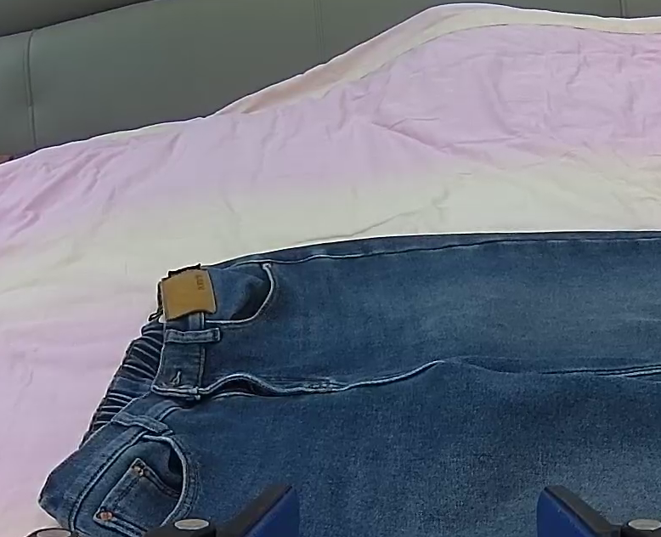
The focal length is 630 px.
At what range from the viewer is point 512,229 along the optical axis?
62.6 cm

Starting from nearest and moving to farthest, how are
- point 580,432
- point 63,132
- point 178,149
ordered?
point 580,432
point 178,149
point 63,132

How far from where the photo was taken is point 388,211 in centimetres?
69.6

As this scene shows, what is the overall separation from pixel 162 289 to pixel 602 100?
0.68 metres

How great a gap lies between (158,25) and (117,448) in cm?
103.0

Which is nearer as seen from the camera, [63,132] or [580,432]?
[580,432]

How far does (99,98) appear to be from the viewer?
120.2cm

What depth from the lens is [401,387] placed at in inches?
16.43

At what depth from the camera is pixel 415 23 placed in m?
1.09

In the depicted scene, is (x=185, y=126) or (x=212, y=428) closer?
(x=212, y=428)

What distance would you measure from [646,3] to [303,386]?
113.6cm

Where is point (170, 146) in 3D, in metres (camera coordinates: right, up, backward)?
(-0.247, 0.189, -0.929)

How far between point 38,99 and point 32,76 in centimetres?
5.7

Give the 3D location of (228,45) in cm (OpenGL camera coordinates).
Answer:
(-20.8, 43.9, -117.2)

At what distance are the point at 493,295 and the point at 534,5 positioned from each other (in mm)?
858

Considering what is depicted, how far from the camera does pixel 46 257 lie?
2.365ft

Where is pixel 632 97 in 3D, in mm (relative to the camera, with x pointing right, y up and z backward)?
(442, 271, -840)

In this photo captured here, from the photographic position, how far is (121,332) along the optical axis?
1.753 ft

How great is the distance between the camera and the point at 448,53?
979 mm

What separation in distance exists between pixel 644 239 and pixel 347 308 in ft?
0.99

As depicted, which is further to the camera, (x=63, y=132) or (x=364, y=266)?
(x=63, y=132)

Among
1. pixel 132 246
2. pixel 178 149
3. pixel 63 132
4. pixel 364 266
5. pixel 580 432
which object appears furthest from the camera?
pixel 63 132

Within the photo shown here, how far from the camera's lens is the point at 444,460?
0.36 metres
